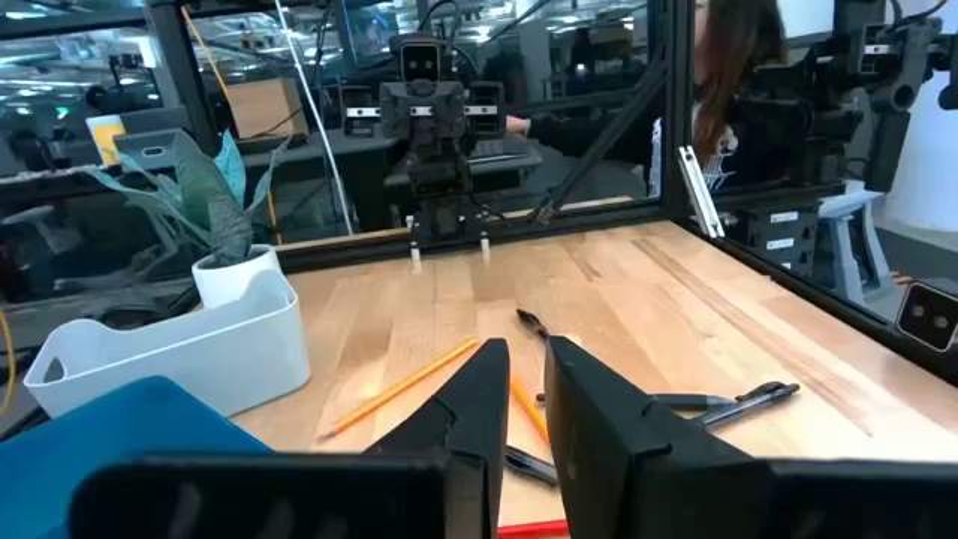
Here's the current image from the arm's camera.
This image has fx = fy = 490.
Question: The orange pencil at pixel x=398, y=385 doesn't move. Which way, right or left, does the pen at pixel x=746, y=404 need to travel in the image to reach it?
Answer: left

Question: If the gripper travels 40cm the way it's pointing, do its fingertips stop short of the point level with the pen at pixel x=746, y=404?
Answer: nope

